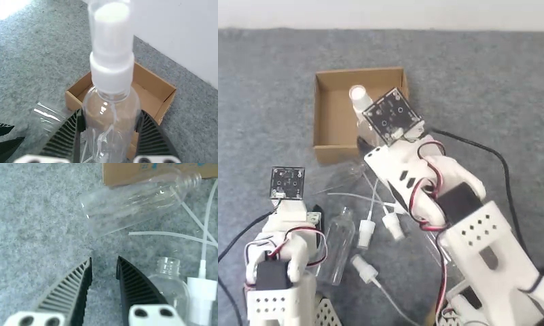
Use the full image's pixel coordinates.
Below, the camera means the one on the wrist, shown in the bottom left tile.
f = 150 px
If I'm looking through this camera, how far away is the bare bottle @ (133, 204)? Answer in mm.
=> Around 160 millimeters.
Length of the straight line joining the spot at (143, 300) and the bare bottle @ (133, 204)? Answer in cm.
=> Around 10.3 centimeters.
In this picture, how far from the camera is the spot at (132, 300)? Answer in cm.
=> Around 9.1 centimeters.
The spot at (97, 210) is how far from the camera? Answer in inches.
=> Around 6.4 inches.
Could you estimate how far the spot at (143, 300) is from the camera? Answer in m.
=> Around 0.090 meters.
